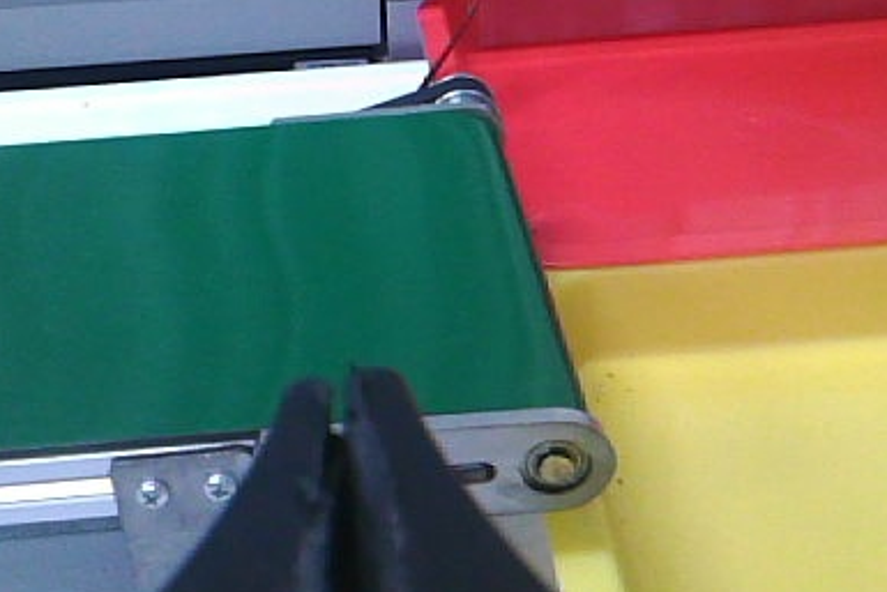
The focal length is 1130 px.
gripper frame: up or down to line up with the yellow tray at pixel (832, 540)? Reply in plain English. In the gripper frame, the vertical direction toward the yellow tray at pixel (832, 540) is down.
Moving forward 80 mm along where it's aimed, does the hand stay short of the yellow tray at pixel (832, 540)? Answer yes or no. yes
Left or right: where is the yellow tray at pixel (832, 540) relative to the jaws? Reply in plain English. To center on the yellow tray at pixel (832, 540), the arm must translate right.
